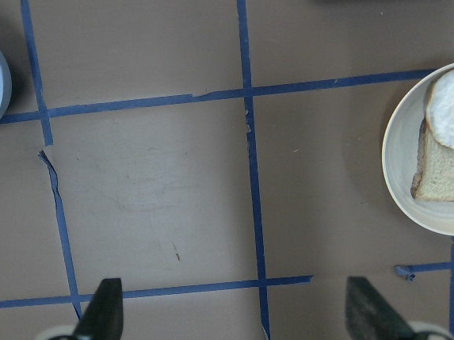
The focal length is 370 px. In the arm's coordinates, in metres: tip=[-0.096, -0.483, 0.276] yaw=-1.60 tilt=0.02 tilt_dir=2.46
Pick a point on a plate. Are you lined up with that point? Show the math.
Plate: pixel (432, 215)
Where the gripper would land: (217, 172)
Offset right in the picture ≈ 0.255 m
Offset up in the picture ≈ -0.055 m
Picture right, in the arm's axes = (cos(yaw), sin(yaw)) = (cos(-1.60), sin(-1.60)) = (-0.029, -1.000)
Picture up, in the arm's axes = (-sin(yaw), cos(yaw)) = (1.000, -0.029)
Move = offset right * picture right + offset up * picture up = 0.255 * (-0.029, -1.000) + (-0.055) * (1.000, -0.029) = (-0.062, -0.253) m
Goal = tip + move = (-0.096, -0.483) + (-0.062, -0.253) = (-0.158, -0.736) m
Length of the move = sqrt((-0.062)^2 + (-0.253)^2) = 0.260 m
Lined up (within 0.02 m)? 0.260 >= 0.02, so no
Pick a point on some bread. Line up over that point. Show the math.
Bread: pixel (433, 177)
Where the gripper would land: (217, 172)
Offset right in the picture ≈ 0.248 m
Offset up in the picture ≈ -0.008 m
Picture right, in the arm's axes = (cos(yaw), sin(yaw)) = (cos(-1.60), sin(-1.60)) = (-0.029, -1.000)
Picture up, in the arm's axes = (-sin(yaw), cos(yaw)) = (1.000, -0.029)
Move = offset right * picture right + offset up * picture up = 0.248 * (-0.029, -1.000) + (-0.008) * (1.000, -0.029) = (-0.015, -0.248) m
Goal = tip + move = (-0.096, -0.483) + (-0.015, -0.248) = (-0.111, -0.731) m
Length of the move = sqrt((-0.015)^2 + (-0.248)^2) = 0.248 m
Already lined up (within 0.02 m)? 0.248 >= 0.02, so no
